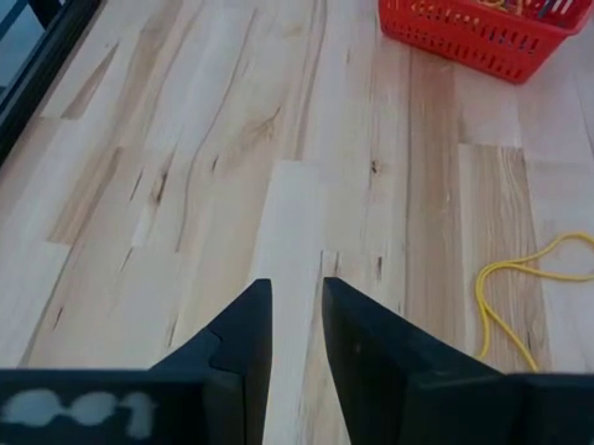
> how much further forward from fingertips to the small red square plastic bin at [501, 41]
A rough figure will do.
22 centimetres forward.
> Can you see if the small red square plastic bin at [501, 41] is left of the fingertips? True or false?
false
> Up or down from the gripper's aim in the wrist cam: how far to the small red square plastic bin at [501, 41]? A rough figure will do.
Nudge it 8 centimetres up.
